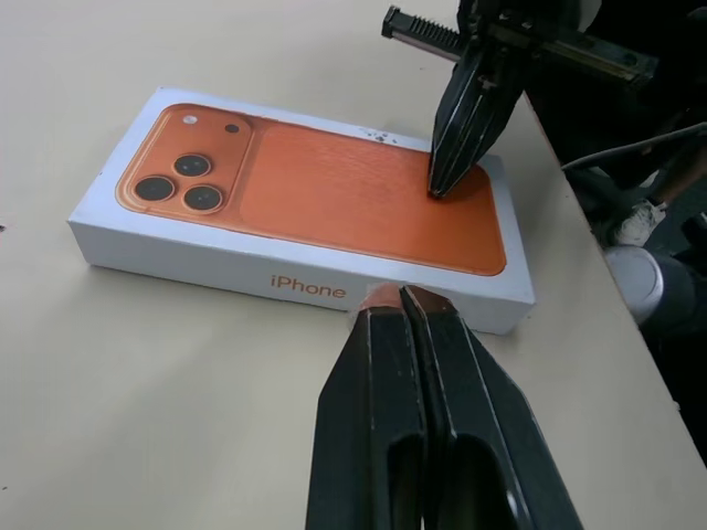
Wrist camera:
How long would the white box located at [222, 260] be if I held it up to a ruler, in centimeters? 17.7 centimeters
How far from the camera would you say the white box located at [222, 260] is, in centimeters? 16.2 centimeters
